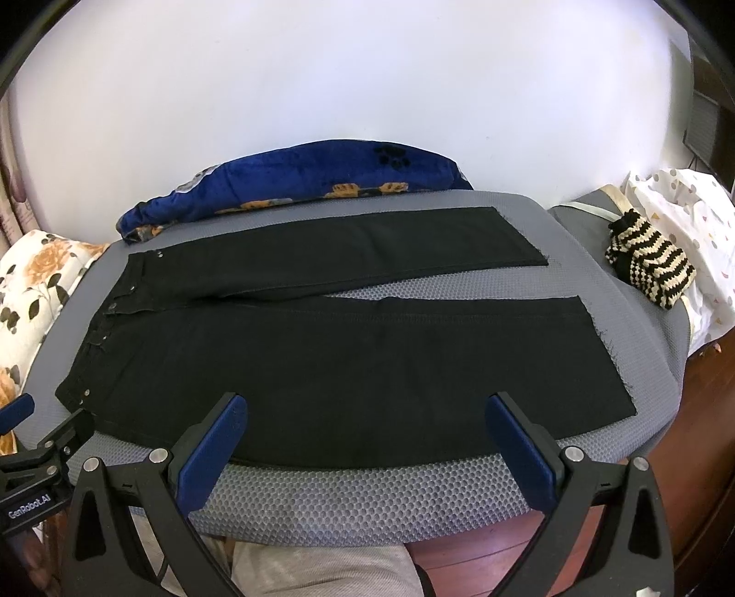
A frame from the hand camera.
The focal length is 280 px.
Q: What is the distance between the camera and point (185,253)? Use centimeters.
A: 43.7
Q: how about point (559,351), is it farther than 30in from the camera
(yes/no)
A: no
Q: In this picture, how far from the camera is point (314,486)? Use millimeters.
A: 192
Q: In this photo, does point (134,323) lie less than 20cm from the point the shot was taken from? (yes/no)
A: no
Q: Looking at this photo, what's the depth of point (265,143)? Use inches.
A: 20.7
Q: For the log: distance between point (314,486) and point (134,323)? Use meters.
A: 0.345
